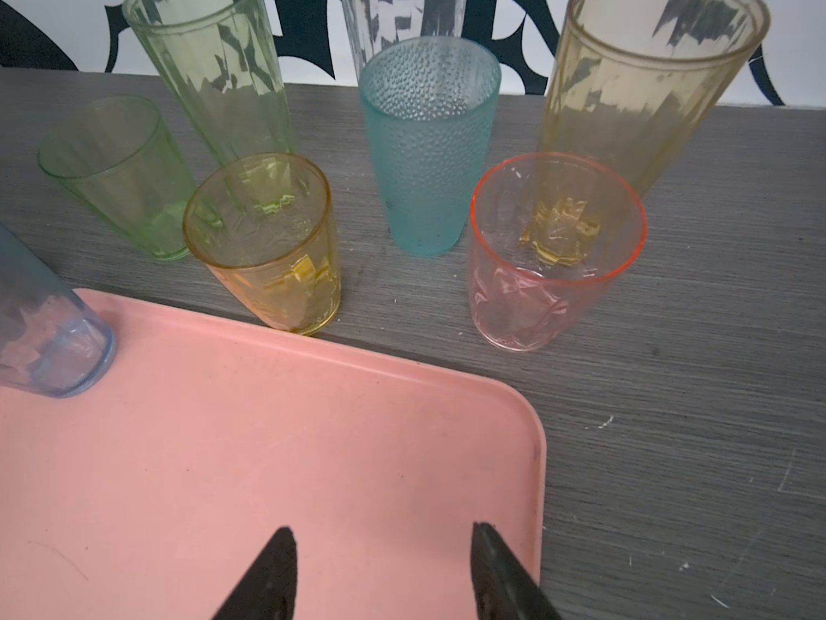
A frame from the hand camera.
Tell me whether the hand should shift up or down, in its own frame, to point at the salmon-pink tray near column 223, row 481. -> down
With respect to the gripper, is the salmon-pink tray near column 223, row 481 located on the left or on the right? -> left
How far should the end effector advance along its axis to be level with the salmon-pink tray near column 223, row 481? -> approximately 10.1 centimeters
